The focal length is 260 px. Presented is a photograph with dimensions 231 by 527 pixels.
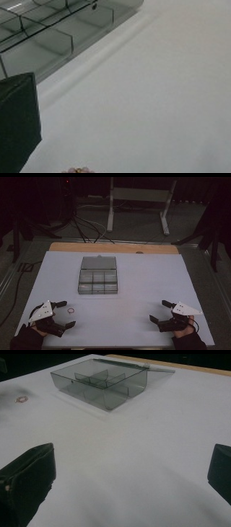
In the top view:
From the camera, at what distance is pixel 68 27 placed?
0.679 ft

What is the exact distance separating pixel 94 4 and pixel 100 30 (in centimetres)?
3.6

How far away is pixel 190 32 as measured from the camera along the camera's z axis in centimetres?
27.5

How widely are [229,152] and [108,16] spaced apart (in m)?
0.16

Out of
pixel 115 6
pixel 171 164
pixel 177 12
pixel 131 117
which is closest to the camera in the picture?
pixel 171 164

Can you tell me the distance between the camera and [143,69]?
0.23 m

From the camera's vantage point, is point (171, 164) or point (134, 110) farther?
point (134, 110)

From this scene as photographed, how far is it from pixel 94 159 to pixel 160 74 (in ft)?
0.31

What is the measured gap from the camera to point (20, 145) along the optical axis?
8.0 centimetres

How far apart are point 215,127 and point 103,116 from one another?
8.0 centimetres

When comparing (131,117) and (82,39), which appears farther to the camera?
(82,39)

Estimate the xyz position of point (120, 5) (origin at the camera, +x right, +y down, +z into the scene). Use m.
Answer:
(0.005, -0.081, 0.260)

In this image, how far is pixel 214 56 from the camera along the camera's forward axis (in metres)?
0.24

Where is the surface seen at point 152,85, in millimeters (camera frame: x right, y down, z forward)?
(31, -1, 214)

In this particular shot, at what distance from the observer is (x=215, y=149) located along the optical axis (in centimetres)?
16.9

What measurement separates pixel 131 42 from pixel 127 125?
0.10 m

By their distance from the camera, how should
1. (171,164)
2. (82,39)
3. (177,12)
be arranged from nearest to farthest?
(171,164)
(82,39)
(177,12)

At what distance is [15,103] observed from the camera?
7.8cm

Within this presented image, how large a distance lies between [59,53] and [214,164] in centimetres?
14.1

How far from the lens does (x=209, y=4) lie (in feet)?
1.07

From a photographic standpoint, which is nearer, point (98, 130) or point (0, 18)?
point (98, 130)

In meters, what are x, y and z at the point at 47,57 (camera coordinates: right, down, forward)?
(-0.051, -0.022, 0.206)

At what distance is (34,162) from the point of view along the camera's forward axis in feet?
0.54
